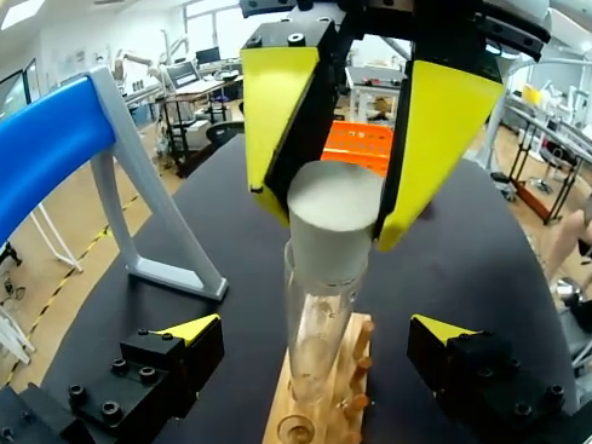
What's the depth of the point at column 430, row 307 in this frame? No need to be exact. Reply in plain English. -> The point at column 430, row 307 is at a depth of 262 millimeters.
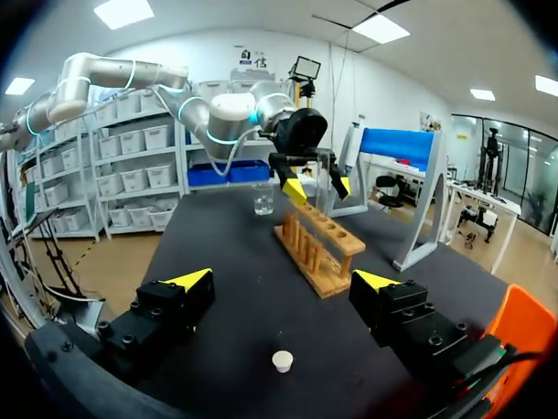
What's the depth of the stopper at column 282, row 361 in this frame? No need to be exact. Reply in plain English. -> The stopper at column 282, row 361 is at a depth of 154 millimeters.
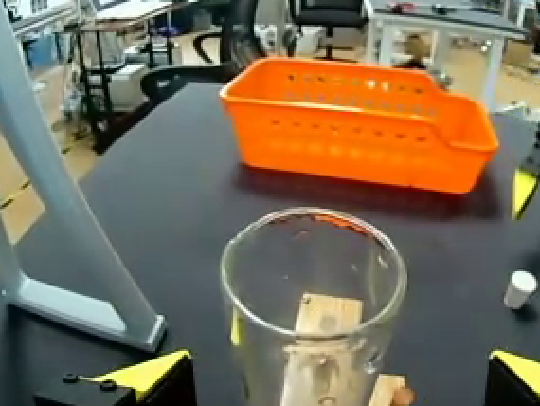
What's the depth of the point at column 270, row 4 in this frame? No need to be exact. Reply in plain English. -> The point at column 270, row 4 is at a depth of 3361 millimeters.
